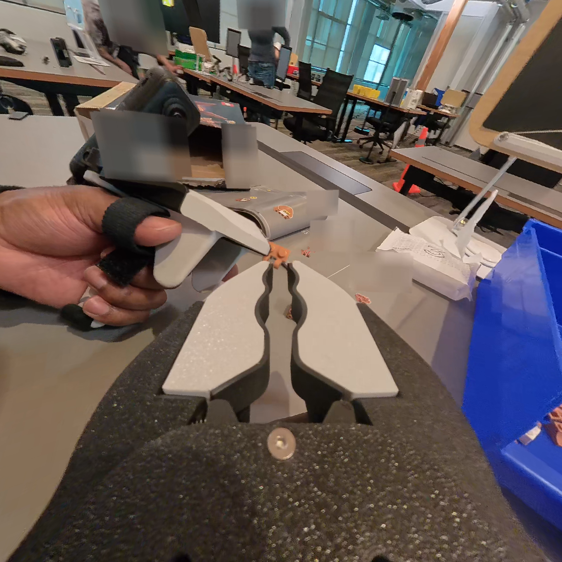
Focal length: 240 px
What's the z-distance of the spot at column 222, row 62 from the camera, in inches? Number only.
157.6
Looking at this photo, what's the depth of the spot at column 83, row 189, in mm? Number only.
143
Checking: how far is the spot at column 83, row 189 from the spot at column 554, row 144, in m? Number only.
0.576
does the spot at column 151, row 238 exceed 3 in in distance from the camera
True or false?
true
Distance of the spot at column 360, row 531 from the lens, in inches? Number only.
1.5
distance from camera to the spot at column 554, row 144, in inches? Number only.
13.6
